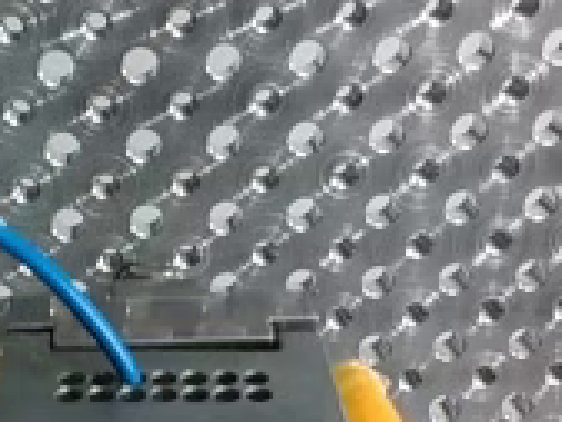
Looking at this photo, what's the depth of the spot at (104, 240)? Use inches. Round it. Approximately 10 inches
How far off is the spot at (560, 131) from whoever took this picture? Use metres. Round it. Approximately 0.26 metres
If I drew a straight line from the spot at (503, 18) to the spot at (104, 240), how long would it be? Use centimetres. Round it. Approximately 11 centimetres
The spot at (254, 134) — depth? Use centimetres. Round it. Approximately 25 centimetres
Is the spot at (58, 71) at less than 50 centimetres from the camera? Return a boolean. True
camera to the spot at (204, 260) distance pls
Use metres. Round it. Approximately 0.26 metres
